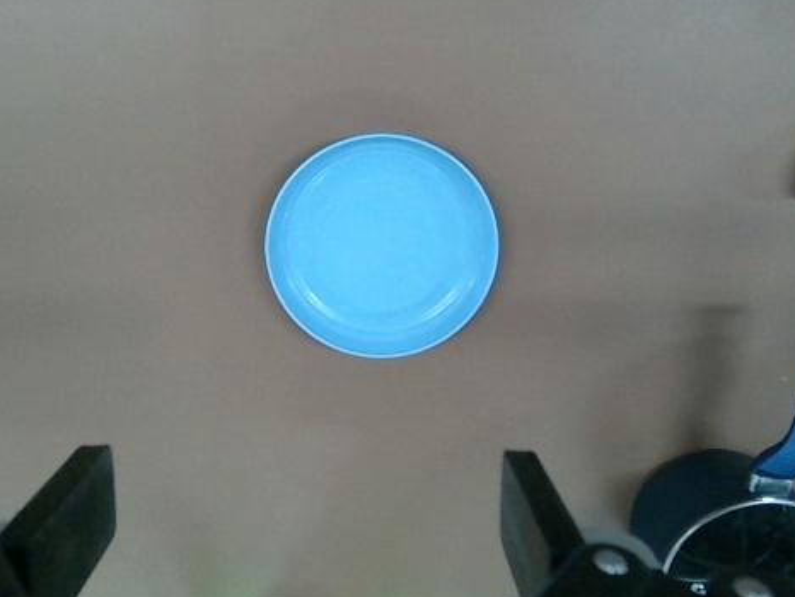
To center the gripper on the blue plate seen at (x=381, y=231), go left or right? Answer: Right.
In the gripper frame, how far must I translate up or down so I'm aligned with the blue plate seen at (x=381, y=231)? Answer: 0.7 cm up.
